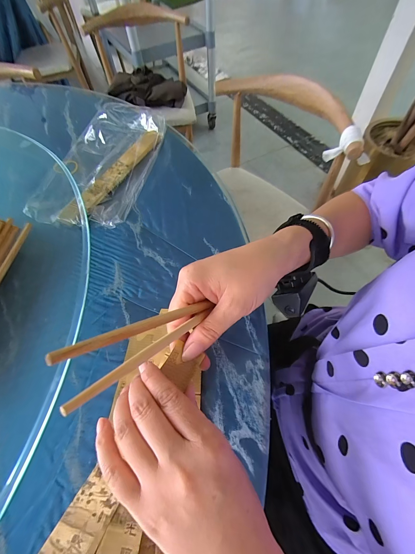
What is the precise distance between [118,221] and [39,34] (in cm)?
245.7

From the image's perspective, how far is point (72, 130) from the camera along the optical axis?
555 mm

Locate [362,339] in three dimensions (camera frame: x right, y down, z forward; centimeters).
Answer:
(14.0, 5.7, 22.6)

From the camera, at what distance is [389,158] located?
1017mm

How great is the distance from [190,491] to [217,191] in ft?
1.28

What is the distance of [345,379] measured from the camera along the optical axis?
0.809ft

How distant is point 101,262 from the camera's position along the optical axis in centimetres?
37.0

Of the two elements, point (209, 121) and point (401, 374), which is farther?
point (209, 121)

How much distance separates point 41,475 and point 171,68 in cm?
262.2

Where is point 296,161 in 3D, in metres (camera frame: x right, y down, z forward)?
(0.538, -0.696, 1.519)

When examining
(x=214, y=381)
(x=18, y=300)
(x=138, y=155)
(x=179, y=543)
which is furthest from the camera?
(x=138, y=155)

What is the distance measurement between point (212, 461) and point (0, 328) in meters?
0.31

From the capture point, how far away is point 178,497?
0.15 m

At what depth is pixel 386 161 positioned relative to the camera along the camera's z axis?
1035 millimetres

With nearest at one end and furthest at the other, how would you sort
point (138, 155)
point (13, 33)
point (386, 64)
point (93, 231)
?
1. point (93, 231)
2. point (138, 155)
3. point (386, 64)
4. point (13, 33)

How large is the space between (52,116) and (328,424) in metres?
0.79

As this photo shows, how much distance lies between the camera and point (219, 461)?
15.4 centimetres

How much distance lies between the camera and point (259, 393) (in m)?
0.27

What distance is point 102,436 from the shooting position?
17.5cm

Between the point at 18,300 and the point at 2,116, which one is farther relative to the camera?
the point at 2,116

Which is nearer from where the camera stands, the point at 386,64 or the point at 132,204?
the point at 132,204

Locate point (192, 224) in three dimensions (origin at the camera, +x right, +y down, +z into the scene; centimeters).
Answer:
(-2.4, -8.3, 39.6)

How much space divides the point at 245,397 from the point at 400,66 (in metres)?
1.32
